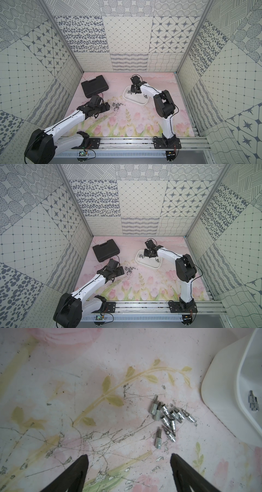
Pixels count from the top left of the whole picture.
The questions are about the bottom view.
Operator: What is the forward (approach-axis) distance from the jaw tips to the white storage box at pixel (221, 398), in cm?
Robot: The white storage box at pixel (221, 398) is 9.4 centimetres ahead.
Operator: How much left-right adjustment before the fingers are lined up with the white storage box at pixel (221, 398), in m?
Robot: About 0.167 metres right, I think.
